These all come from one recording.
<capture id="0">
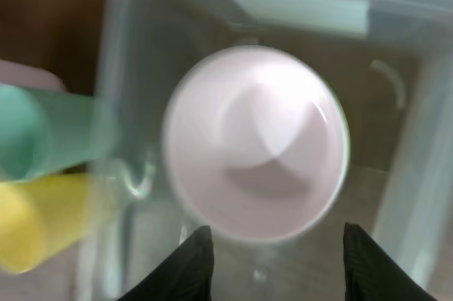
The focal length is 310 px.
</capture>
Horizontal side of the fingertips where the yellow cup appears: left
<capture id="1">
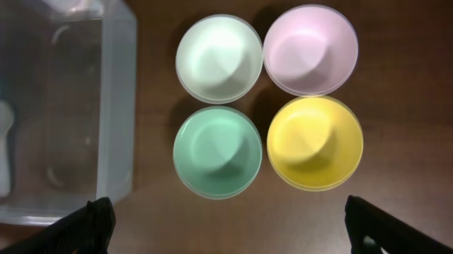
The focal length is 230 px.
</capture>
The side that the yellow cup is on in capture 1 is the right.
